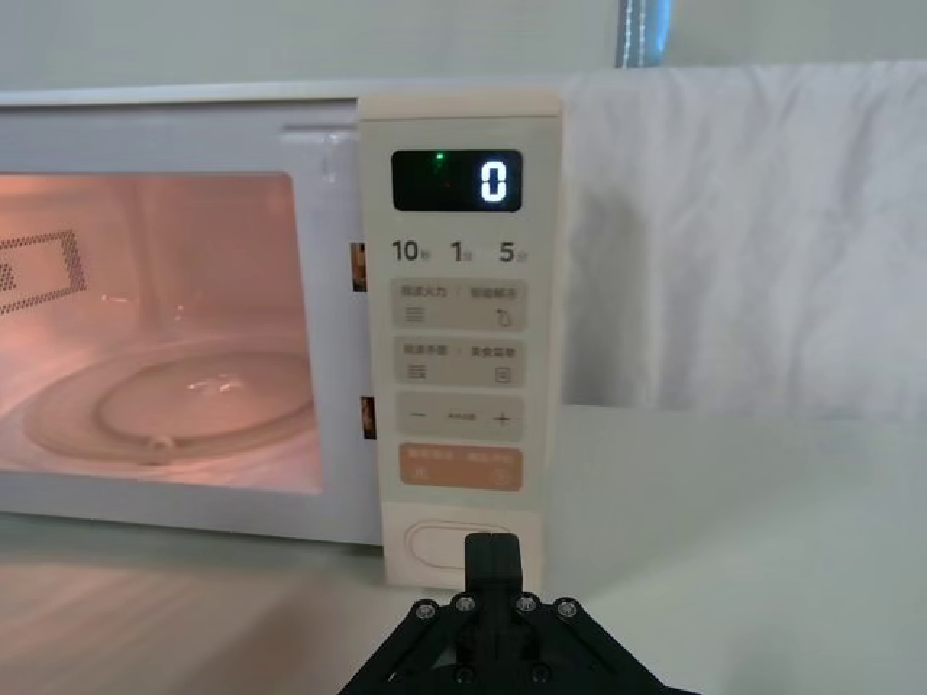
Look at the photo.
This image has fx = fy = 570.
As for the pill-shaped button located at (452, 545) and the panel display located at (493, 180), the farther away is the pill-shaped button.
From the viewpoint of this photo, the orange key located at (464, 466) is 10.8 inches away.
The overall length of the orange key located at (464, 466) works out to 2.3 inches.
